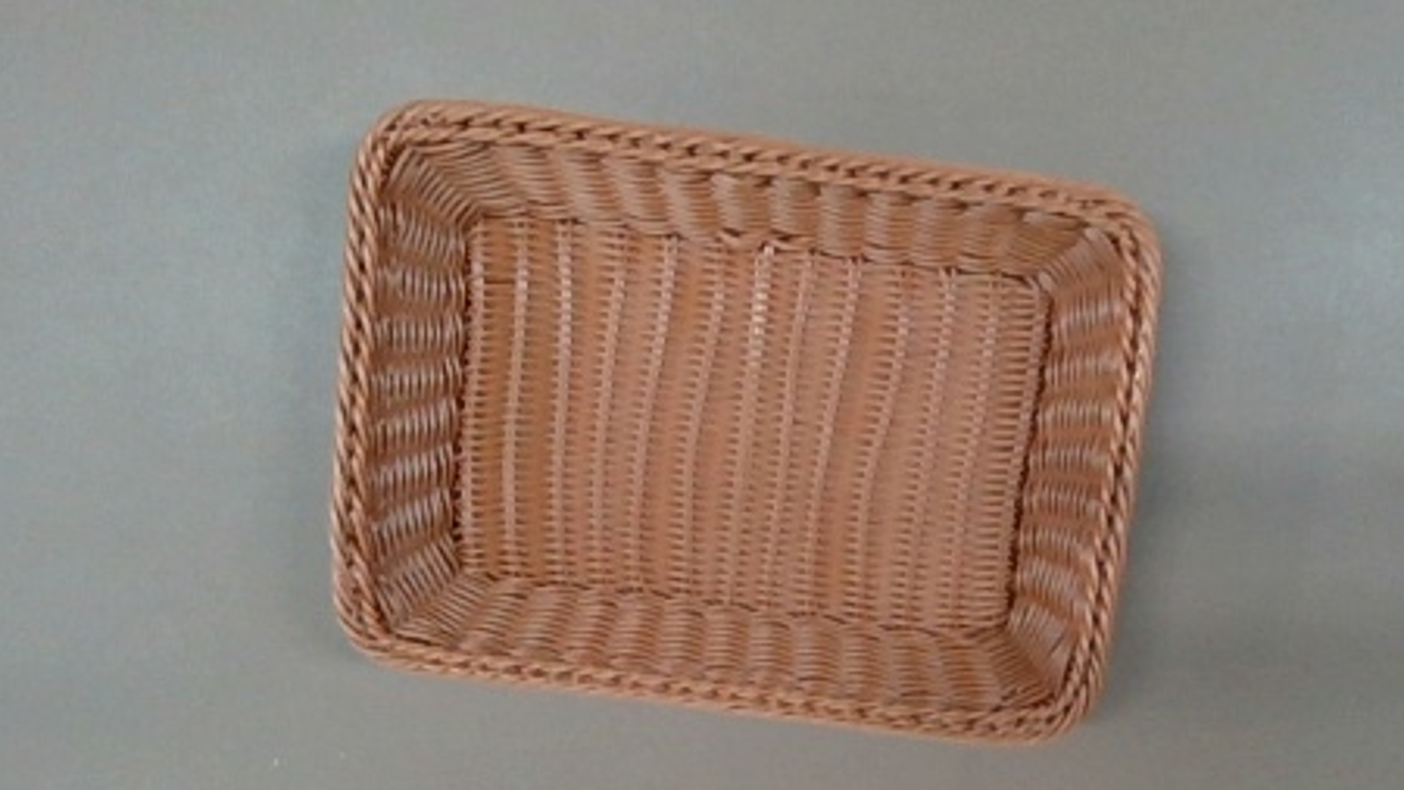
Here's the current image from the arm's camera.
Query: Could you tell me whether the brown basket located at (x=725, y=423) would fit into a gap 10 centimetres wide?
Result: Nope.
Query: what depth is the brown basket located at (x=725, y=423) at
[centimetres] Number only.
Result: 57.6
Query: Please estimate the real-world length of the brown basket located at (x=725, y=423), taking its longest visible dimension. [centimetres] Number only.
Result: 34.2
